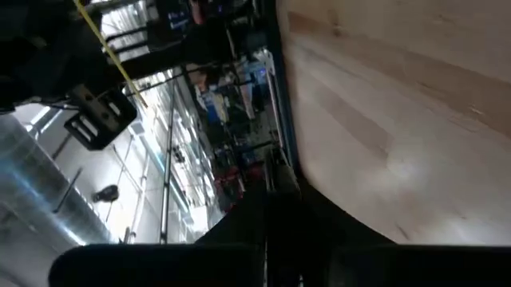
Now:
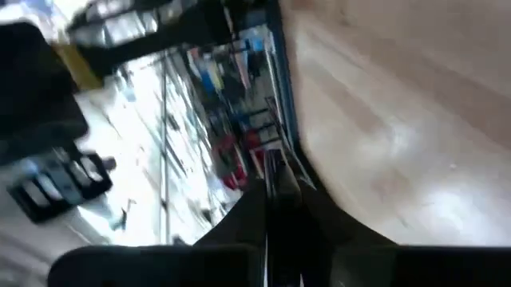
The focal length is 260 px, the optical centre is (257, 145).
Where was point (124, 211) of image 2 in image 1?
[121, 241]
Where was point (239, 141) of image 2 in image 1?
[242, 174]
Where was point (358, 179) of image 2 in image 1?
[359, 196]
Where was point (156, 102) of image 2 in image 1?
[162, 132]
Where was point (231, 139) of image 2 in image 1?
[234, 171]
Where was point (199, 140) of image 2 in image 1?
[203, 173]
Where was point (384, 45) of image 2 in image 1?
[376, 47]
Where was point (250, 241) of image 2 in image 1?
on the gripper
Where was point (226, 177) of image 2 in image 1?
[228, 208]
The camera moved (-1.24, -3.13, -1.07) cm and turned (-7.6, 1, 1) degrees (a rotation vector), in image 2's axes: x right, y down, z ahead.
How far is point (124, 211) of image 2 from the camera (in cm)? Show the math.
Same point in image 1: (121, 241)
Lens distortion: small
Without the rotation = (121, 241) rotated by (7.6, -1, -1) degrees = (122, 206)
Shift in y = 206 − 211 = -5 px, too small to triangulate
Estimated depth ≈ 361.5 cm
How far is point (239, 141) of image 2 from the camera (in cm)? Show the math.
Same point in image 1: (242, 174)
Lens distortion: small
Without the rotation = (242, 174) rotated by (7.6, -1, -1) degrees = (238, 140)
Shift in x = 238 − 239 = -1 px, too small to triangulate
Estimated depth ≈ 501.4 cm
